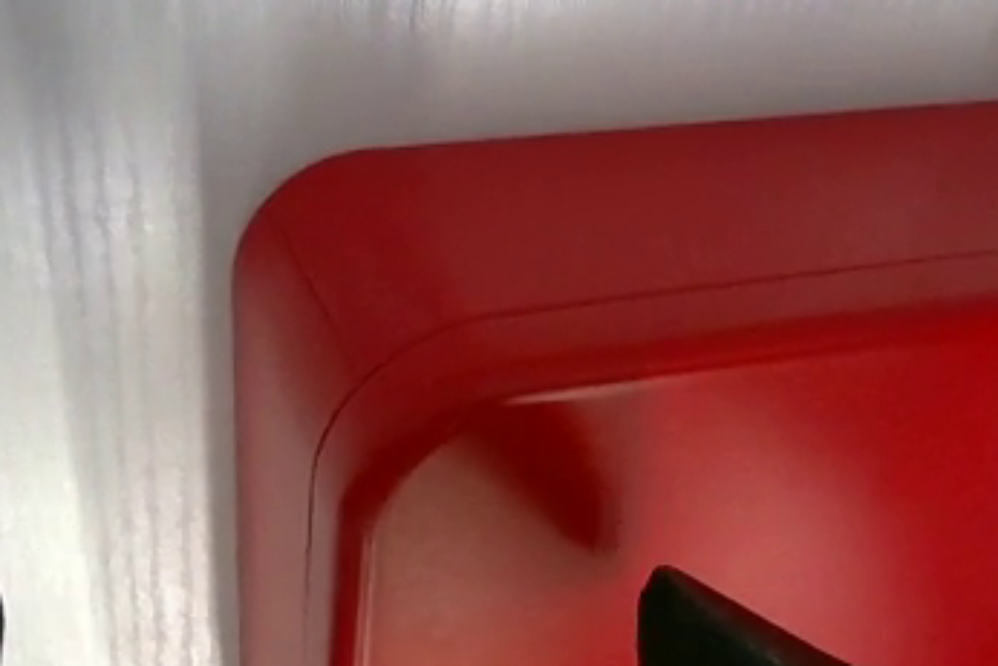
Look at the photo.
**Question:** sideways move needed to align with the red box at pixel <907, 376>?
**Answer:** Right 7.8 cm

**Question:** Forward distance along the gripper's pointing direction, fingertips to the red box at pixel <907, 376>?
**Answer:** 2.2 cm

